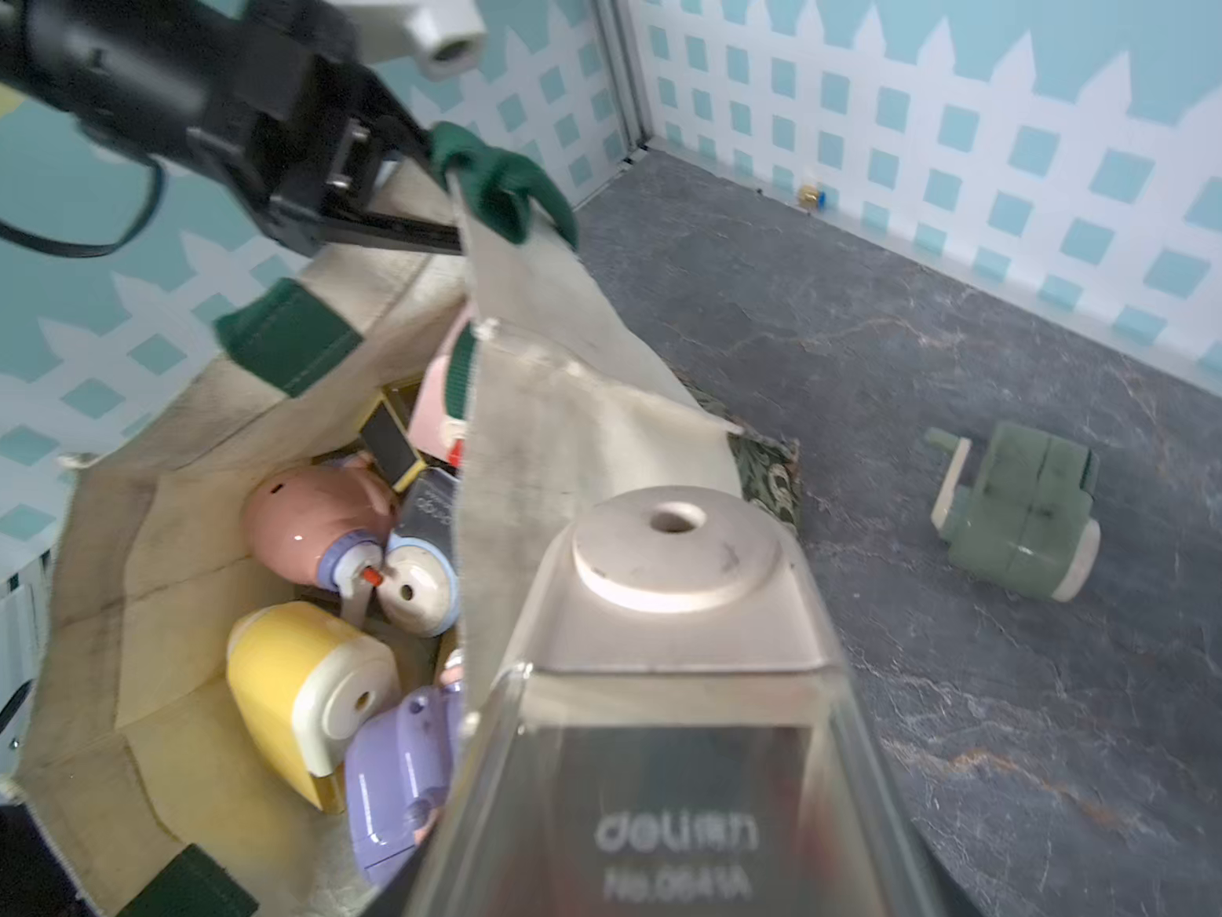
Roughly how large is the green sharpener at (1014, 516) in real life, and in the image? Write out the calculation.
Physical size ≈ 9.9 cm
Endpoints: (1012, 423), (1016, 591)
Size in pixels = √((1016 − 1012)² + (591 − 423)²) = 168 px
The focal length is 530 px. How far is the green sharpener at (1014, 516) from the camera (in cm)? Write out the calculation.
Depth = focal length × physical size / size in pixels = 530 × 9.9 / 168 = 31.2 cm
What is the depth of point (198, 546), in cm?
24.8
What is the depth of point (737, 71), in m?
0.559
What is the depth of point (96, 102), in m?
0.176
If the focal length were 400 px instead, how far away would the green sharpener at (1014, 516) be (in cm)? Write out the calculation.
Depth = focal length × physical size / size in pixels = 400 × 9.9 / 168 = 23.6 cm
